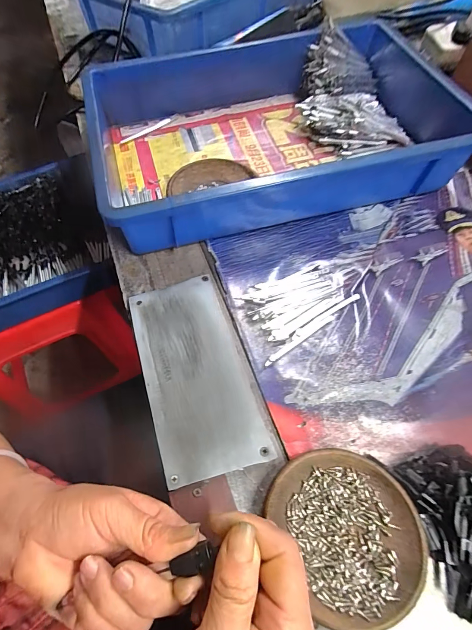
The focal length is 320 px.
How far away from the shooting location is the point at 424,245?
0.405m

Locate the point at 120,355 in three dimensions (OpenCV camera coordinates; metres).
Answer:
(-0.258, 0.091, 0.678)

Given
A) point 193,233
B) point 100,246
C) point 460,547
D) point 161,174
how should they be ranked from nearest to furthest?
point 460,547 → point 193,233 → point 161,174 → point 100,246

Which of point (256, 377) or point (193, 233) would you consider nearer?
point (256, 377)

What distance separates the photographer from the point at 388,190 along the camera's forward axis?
416 millimetres

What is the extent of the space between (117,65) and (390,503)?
579 mm

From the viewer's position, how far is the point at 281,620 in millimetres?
142

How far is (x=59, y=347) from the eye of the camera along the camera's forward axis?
0.956 meters

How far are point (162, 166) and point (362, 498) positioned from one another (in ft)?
1.471

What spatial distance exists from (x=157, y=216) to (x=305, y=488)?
0.921ft

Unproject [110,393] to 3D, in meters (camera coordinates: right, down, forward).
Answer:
(-0.307, 0.191, 0.735)

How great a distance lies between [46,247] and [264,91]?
0.443m

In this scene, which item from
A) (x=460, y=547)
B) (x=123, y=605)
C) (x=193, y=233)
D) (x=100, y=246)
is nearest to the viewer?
(x=123, y=605)

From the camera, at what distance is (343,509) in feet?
0.830

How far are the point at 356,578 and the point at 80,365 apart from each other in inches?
37.77

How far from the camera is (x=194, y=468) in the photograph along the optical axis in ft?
0.862

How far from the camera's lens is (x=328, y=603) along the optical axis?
0.218 meters

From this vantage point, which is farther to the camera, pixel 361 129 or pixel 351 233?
pixel 361 129

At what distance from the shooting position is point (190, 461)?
0.266m

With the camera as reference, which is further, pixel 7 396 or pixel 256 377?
pixel 7 396

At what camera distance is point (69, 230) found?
57.1 centimetres

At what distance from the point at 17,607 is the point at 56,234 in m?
0.536

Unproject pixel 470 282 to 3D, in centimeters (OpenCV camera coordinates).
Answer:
(25.0, -3.2, 38.2)
